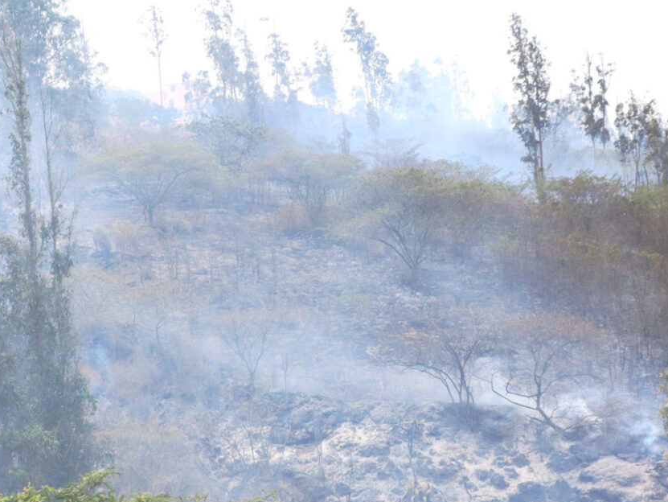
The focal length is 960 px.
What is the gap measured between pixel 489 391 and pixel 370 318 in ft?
10.8

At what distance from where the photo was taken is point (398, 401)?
18.7m

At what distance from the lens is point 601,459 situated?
53.5ft

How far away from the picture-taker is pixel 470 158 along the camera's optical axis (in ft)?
132

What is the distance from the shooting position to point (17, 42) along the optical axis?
1965cm

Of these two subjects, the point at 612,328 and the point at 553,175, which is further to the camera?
the point at 553,175

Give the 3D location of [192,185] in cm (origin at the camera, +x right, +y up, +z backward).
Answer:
(-387, 179, -2594)

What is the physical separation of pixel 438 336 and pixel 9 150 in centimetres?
1989

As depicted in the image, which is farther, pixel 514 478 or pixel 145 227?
pixel 145 227

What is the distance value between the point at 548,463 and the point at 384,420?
3.00 metres

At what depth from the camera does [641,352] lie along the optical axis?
18.1m

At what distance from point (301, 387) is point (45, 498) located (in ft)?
44.0

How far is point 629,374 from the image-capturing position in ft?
58.2

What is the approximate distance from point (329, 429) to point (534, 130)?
9.10 m

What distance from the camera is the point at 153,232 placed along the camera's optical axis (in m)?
24.7

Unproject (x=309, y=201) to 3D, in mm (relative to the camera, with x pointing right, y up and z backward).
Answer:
(-703, 1283, -25117)

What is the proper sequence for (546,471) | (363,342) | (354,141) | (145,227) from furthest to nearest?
(354,141), (145,227), (363,342), (546,471)

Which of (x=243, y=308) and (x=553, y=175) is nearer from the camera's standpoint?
(x=243, y=308)

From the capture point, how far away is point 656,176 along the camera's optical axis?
22.8m

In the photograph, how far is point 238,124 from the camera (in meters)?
28.6

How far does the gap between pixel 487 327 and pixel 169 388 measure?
6558 mm

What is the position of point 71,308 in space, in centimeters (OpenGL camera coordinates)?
(-561, -124, -2004)

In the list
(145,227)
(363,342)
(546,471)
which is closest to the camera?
(546,471)
